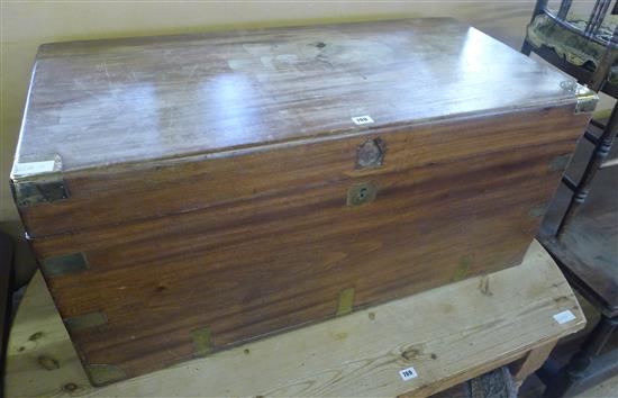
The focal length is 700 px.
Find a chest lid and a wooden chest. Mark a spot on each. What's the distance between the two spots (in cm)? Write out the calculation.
Chest lid: at (250, 96), depth ≈ 115.4 cm
Wooden chest: at (278, 177), depth ≈ 107.3 cm
Offset in the image plane ≈ 14.4 cm
Depth offset = 115.4 - 107.3 = 8.1 cm
Total distance = √(offset in the image plane² + depth offset²) = √(14.4² + 8.1²) = 16.5 cm
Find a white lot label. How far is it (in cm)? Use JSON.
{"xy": [33, 168], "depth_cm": 96.3}
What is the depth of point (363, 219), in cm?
120.4
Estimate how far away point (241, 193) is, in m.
1.066
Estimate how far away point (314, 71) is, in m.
1.241
